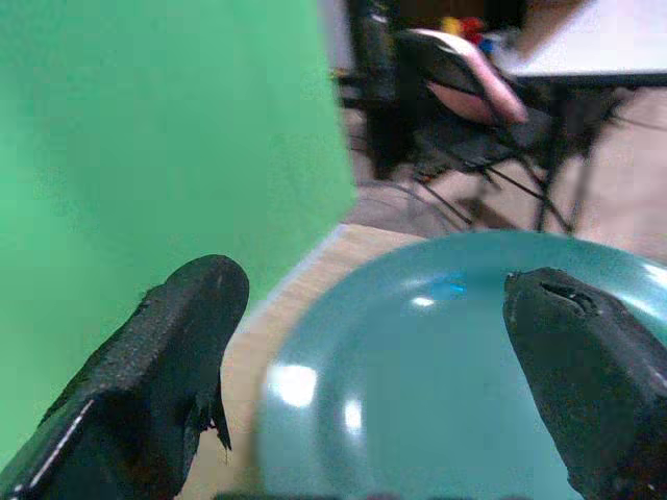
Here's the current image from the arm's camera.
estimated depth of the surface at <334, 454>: 194 millimeters
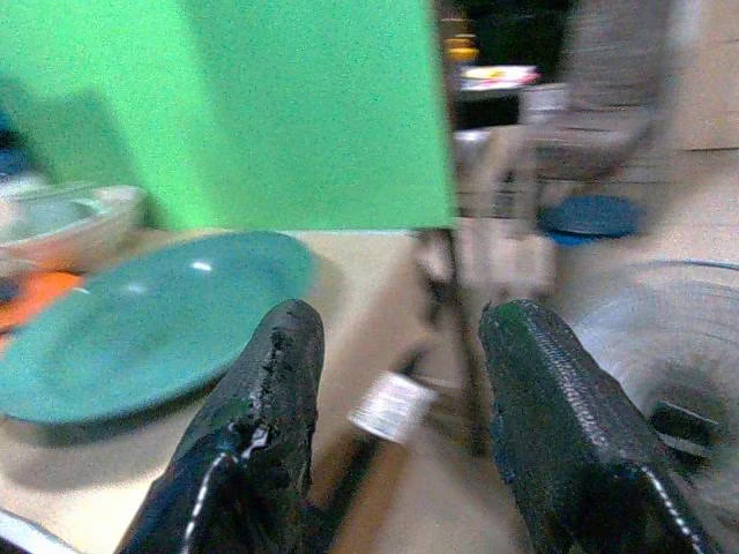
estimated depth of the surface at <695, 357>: 598 millimeters
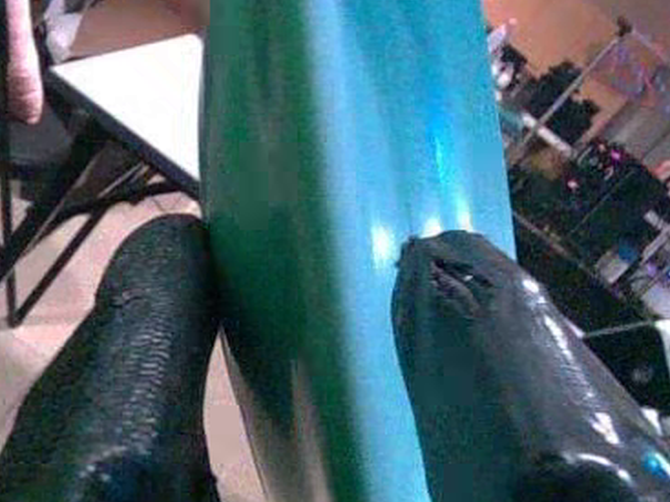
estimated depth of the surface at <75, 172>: 776 millimeters
